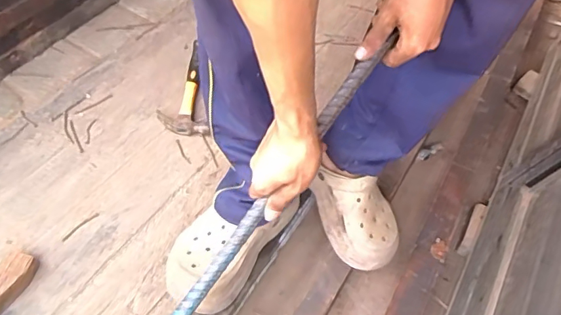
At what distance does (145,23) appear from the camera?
1.310m

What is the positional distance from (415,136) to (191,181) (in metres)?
0.467

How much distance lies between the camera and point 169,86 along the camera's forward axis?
1144mm

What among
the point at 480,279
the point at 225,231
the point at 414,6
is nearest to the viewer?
the point at 414,6

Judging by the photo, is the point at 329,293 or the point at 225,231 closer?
the point at 225,231

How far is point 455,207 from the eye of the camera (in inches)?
35.66

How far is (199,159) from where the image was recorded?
3.273ft

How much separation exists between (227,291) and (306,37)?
1.371 feet

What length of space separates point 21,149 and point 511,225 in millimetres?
945

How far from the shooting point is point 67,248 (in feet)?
2.712

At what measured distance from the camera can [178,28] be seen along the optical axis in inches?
50.92

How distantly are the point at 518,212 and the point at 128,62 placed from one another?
3.055ft

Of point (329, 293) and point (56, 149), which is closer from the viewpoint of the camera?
point (329, 293)

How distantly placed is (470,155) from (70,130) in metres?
0.860

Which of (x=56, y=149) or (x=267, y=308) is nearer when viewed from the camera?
(x=267, y=308)

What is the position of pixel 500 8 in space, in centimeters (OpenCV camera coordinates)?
(24.1, -16.4, 53.2)

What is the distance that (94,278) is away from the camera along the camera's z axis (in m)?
0.803

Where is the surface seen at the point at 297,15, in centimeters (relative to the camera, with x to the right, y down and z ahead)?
(1.3, -11.3, 37.5)

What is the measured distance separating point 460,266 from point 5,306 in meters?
0.766

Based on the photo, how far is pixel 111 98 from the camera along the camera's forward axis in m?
1.092

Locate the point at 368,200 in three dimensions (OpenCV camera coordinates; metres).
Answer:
(0.145, 0.071, 0.792)

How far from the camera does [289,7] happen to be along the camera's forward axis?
36.5 cm

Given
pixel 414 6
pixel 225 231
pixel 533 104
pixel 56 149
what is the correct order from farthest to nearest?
1. pixel 533 104
2. pixel 56 149
3. pixel 225 231
4. pixel 414 6
